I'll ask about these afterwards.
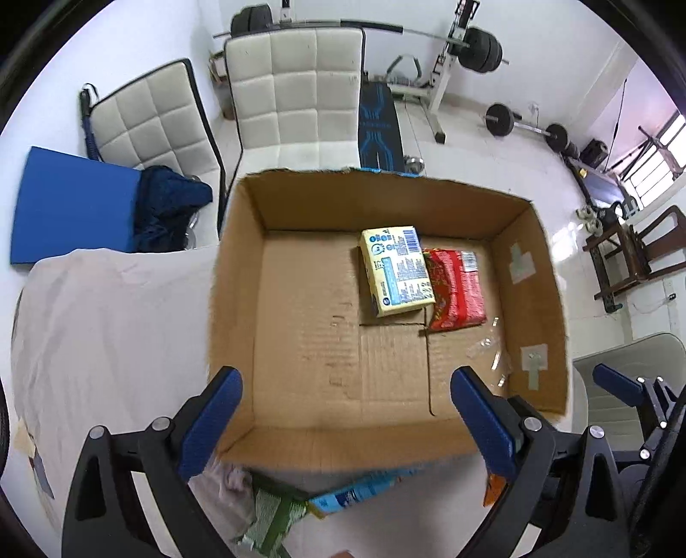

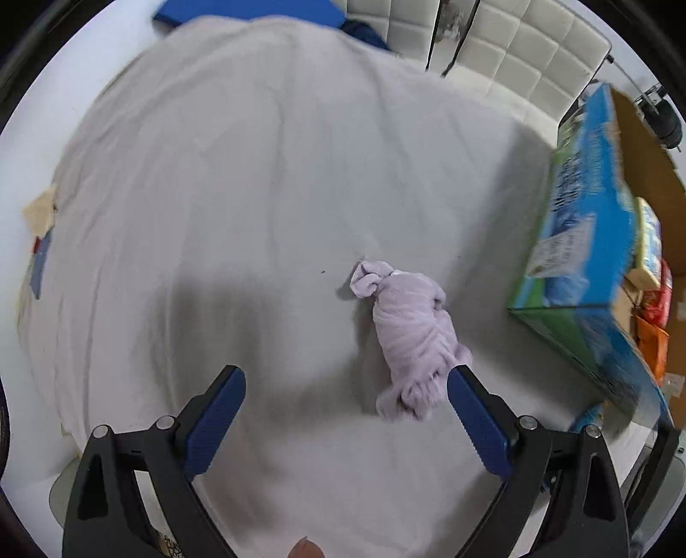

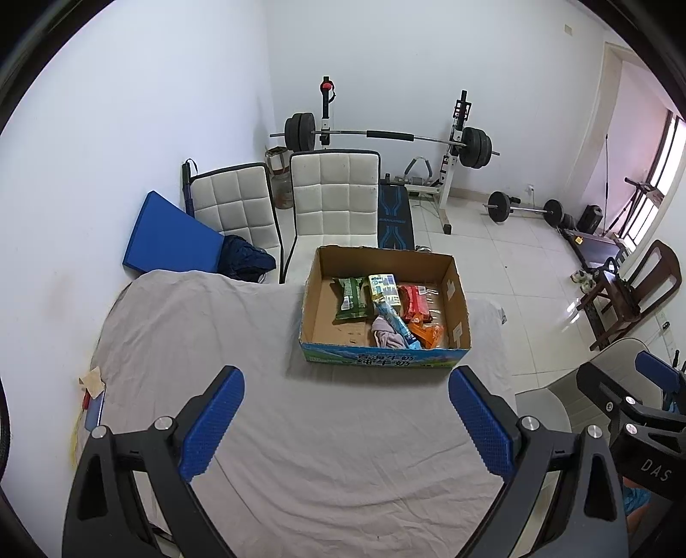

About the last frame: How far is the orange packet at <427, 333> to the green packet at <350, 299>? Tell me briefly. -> Roughly 7.5 inches.
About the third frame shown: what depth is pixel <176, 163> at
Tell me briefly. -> Looks like 30.9 inches.
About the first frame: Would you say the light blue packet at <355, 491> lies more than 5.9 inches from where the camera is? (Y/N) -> Y
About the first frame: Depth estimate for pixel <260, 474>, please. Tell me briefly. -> The camera is 9.2 inches from pixel <260, 474>.
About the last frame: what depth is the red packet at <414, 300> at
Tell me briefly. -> Estimated at 23.9 inches.
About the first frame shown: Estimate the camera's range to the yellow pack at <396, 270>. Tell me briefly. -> The depth is 11.1 inches.
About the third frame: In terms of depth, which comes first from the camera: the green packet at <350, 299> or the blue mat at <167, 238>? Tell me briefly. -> The green packet, I think.
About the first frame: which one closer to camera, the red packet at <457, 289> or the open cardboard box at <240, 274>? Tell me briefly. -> The open cardboard box is nearer the lens.
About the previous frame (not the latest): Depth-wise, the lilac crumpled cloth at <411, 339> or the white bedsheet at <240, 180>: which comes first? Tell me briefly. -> Looks like the lilac crumpled cloth.
